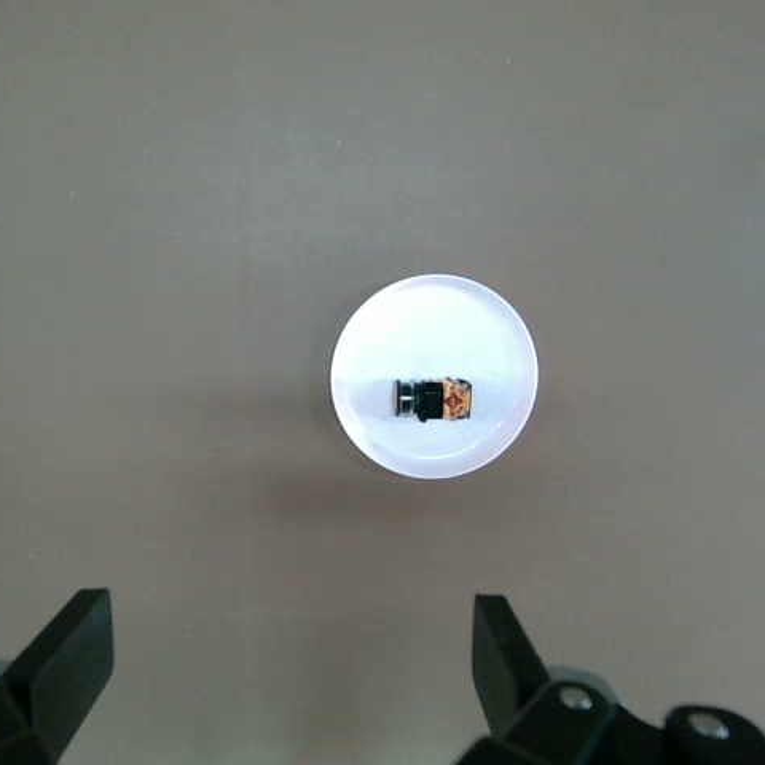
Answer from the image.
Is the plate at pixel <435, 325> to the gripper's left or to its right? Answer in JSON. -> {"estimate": "right"}
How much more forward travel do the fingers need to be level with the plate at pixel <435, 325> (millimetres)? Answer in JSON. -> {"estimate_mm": 405}
